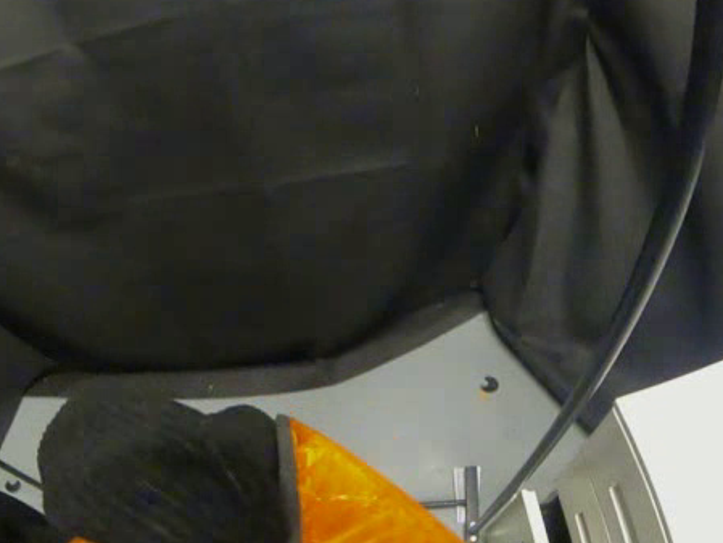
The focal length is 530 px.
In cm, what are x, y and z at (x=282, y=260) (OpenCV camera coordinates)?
(-15.3, -2.4, 99.9)

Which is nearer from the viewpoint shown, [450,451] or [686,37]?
[686,37]

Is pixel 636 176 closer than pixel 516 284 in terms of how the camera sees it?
Yes

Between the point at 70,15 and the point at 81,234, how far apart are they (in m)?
0.46

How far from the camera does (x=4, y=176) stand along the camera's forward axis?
2.491 ft

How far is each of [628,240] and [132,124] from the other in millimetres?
934

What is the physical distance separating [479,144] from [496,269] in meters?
0.40

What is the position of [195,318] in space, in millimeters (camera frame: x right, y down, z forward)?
(-348, 119, 1055)

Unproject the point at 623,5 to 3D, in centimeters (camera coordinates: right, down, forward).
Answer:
(47.0, -47.3, 68.0)

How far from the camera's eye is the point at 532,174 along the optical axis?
1.06 metres

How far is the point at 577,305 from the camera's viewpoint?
106.1 centimetres

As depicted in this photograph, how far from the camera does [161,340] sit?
1.08m

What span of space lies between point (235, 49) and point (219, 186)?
0.28 metres

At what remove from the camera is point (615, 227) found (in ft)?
3.02

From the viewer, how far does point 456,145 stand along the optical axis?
0.92 meters

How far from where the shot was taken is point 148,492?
9.0cm

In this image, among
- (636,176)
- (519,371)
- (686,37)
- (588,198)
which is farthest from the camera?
(519,371)

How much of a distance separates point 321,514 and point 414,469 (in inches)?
38.14

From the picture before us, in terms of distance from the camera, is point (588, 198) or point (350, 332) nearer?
point (588, 198)

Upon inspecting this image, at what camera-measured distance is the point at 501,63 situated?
82.6cm

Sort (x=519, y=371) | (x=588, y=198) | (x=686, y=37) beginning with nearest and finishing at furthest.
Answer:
(x=686, y=37) < (x=588, y=198) < (x=519, y=371)

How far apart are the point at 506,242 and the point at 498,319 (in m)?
0.21

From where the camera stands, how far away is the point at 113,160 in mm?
796
